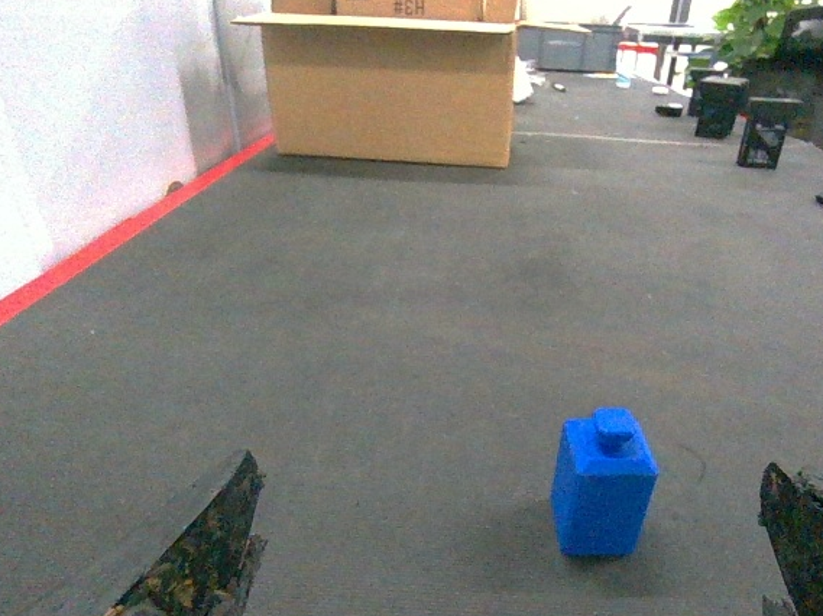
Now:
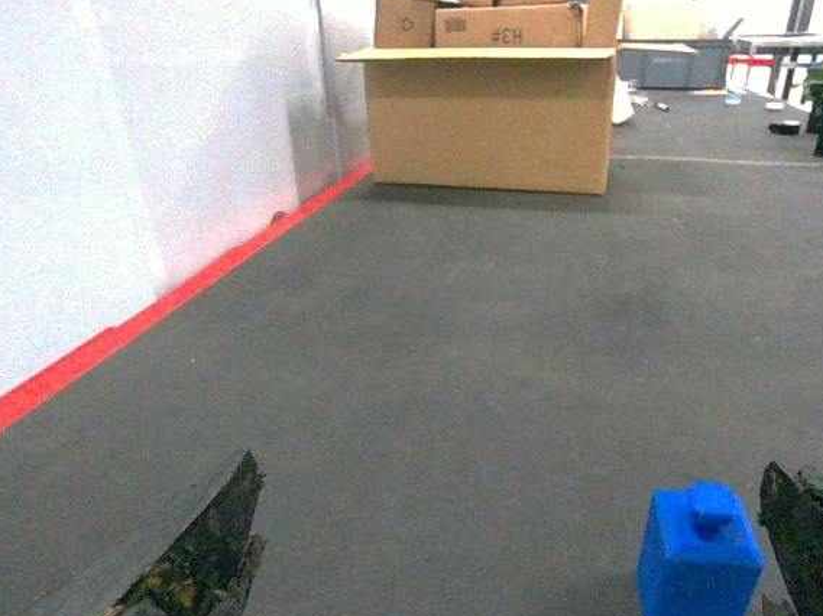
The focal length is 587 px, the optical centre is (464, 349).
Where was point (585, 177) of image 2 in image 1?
[489, 150]
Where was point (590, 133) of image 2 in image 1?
[493, 108]
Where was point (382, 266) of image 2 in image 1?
[290, 236]
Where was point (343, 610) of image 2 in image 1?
[276, 554]
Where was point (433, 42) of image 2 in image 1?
[334, 9]
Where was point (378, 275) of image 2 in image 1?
[287, 244]
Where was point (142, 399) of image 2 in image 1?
[38, 372]
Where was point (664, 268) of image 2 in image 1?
[565, 235]
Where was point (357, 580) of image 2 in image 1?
[288, 526]
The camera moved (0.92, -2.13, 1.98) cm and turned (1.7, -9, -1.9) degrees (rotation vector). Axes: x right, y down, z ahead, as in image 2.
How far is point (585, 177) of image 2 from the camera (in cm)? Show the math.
In image 1: (489, 150)
Lens distortion: small
Corrected for the turn = (489, 150) rotated by (-1.7, 9, 1.9) degrees = (589, 168)
Shift in y = 168 - 177 = -9 px, too small to triangulate
Depth ≈ 107.4 cm
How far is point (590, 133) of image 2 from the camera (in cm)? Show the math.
In image 1: (493, 108)
Lens distortion: small
Corrected for the turn = (493, 108) rotated by (-1.7, 9, 1.9) degrees = (594, 126)
Shift in y = 126 - 133 = -7 px, too small to triangulate
Depth ≈ 103.5 cm
